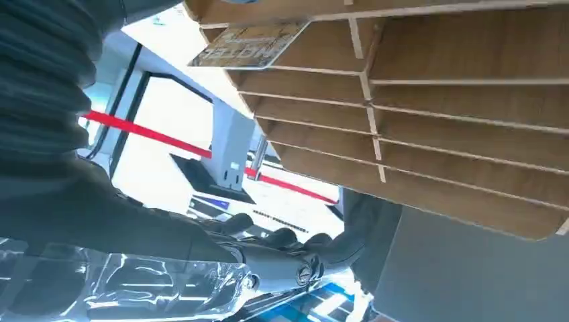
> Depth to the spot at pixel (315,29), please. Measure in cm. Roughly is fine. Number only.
16
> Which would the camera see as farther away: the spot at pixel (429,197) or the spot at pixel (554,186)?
spot at pixel (429,197)
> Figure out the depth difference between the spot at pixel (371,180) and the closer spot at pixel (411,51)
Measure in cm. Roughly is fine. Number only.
9
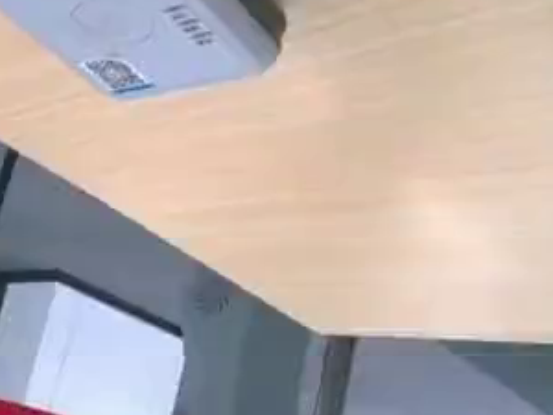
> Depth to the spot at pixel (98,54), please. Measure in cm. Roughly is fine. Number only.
31
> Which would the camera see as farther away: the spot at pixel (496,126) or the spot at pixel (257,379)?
spot at pixel (257,379)
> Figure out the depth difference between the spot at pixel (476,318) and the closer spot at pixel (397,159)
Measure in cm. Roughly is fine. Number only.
20
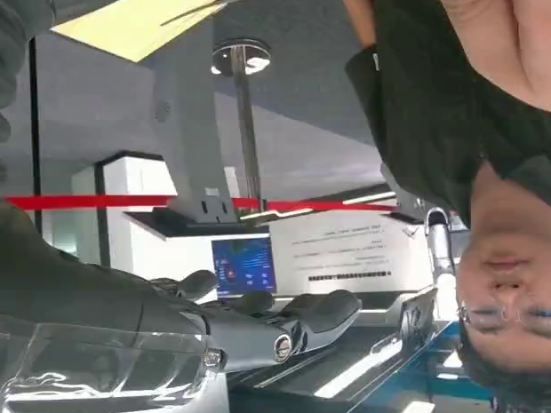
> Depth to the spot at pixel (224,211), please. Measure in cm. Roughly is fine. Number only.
145
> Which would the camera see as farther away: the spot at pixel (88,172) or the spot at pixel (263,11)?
spot at pixel (88,172)
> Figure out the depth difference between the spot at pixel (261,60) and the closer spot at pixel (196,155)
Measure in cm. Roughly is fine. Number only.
66
